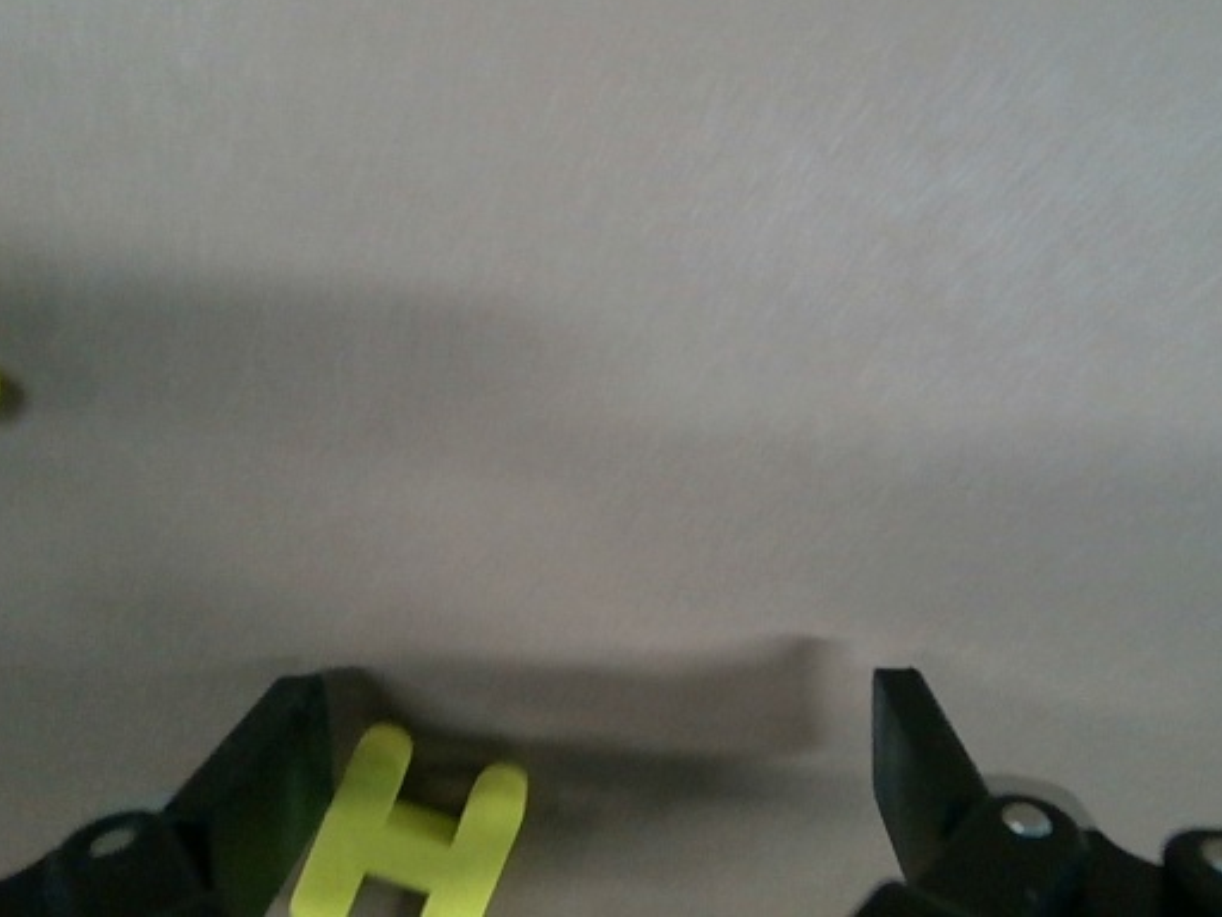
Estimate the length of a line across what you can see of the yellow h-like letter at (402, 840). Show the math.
Physical span ≈ 2.9 cm
Endpoints: (327, 812), (496, 876)
Apparent span = √((496 − 327)² + (876 − 812)²) = 181 px
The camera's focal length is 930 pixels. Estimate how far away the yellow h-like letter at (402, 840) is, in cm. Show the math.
Depth = focal length × physical span / apparent span = 930 × 2.9 / 181 = 14.9 cm
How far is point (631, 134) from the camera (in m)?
0.15
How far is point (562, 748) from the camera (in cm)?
15.7
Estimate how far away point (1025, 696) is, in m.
0.17
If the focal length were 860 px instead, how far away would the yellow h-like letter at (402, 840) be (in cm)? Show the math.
Depth = focal length × physical span / apparent span = 860 × 2.9 / 181 = 13.8 cm
